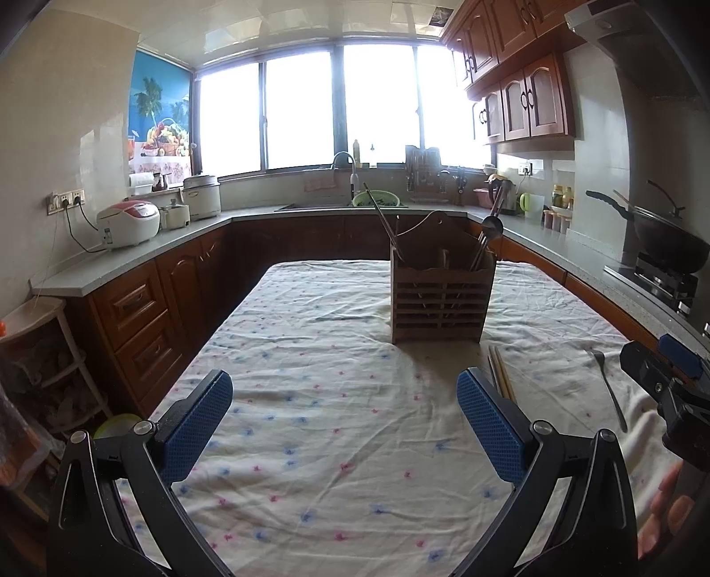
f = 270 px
Say the depth of the point at (x=512, y=195). Measure in cm. Number only. Answer: 138.0
Say the depth of the point at (x=337, y=368). Measure in cm. Number only. Answer: 34.4
Say the depth of the point at (x=172, y=336). Measure in cm. Number only. Answer: 103.6
Say the depth of the point at (x=187, y=405). Measure in cm. Number only. Answer: 7.6
Say the depth of the point at (x=468, y=285). Measure in cm. Number only. Answer: 34.5
Say the depth of the point at (x=215, y=172). Measure in cm. Number only. Answer: 215.1
How far into the scene is the point at (x=543, y=278), counting from the camera (cm)? Number only. Answer: 59.1
How far is the point at (x=468, y=285) from the point at (x=215, y=172) (cm)? Number only. Answer: 248.6
